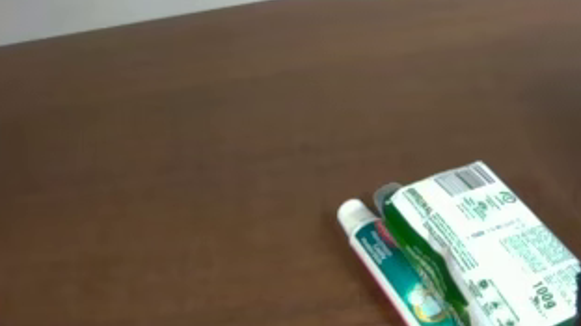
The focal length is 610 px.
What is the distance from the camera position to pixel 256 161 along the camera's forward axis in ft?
1.340

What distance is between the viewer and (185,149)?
1.424 feet

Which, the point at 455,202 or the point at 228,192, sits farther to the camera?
the point at 228,192

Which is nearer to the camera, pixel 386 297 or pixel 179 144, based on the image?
pixel 386 297

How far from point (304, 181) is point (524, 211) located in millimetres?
147

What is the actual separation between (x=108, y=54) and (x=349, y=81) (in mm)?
257

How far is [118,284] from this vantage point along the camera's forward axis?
0.343m

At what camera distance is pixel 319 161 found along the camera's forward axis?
1.298 ft

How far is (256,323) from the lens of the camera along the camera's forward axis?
12.03 inches

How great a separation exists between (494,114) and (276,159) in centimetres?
14.7

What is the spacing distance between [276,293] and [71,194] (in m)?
0.179

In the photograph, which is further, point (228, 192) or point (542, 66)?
point (542, 66)

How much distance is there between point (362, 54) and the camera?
49.3 cm

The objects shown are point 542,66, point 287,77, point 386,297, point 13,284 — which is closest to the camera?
point 386,297

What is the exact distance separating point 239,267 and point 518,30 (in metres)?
0.300

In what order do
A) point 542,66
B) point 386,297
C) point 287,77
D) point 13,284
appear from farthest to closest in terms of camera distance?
point 287,77 → point 542,66 → point 13,284 → point 386,297

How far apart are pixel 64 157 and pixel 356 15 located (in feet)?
0.928

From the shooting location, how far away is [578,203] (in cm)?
32.5

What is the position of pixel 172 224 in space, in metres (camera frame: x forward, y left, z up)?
(0.374, 0.072, -0.037)

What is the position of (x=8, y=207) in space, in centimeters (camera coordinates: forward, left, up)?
(41.9, 19.4, -3.0)

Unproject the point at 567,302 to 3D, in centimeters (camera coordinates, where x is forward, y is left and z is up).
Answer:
(23.8, -10.6, -5.3)

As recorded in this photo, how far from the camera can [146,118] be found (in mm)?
476

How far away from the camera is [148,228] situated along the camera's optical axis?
375mm
